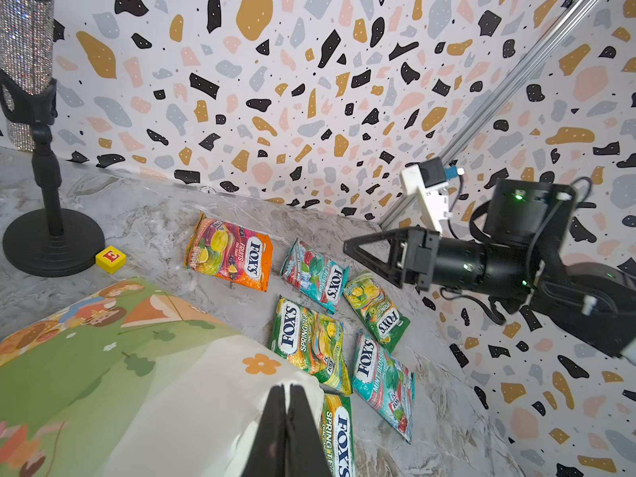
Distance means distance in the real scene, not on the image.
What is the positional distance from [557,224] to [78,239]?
0.60m

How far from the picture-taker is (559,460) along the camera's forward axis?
0.60 meters

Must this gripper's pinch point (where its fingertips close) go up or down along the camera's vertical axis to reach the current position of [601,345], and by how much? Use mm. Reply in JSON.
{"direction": "down", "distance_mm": 35}

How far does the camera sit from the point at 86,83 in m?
0.42

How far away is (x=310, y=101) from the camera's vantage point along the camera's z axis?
1.929 ft

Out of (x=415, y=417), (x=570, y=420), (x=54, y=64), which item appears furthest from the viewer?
(x=570, y=420)

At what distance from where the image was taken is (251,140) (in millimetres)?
600

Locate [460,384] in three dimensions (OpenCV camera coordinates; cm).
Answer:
(33.5, 32.6, 65.9)

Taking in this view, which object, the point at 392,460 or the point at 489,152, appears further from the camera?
the point at 489,152

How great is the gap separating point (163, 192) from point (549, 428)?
0.96 meters

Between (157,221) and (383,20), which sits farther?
(383,20)

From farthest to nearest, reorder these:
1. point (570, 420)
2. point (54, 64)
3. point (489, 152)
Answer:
point (489, 152) > point (570, 420) > point (54, 64)

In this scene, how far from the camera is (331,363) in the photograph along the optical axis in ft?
1.52

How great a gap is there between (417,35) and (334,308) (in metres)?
0.54

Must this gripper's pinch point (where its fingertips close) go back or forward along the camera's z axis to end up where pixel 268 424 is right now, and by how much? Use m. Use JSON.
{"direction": "back", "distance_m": 0.019}

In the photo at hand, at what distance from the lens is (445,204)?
0.35 meters

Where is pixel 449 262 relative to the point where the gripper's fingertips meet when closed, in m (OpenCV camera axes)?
(0.159, -0.028, 0.232)

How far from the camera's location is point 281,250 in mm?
617

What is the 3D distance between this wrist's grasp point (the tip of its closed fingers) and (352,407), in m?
0.44

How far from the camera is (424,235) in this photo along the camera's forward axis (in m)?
0.31

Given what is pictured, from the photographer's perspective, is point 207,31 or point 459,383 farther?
point 459,383

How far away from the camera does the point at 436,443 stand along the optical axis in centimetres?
51.4

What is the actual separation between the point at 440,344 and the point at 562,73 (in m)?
0.65

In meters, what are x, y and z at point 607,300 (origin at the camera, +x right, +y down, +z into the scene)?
(0.251, 0.051, 0.260)

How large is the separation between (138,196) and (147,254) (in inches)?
5.26

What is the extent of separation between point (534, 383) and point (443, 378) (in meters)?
0.20

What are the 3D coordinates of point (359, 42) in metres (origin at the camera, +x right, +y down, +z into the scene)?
(0.076, -0.350, 0.542)
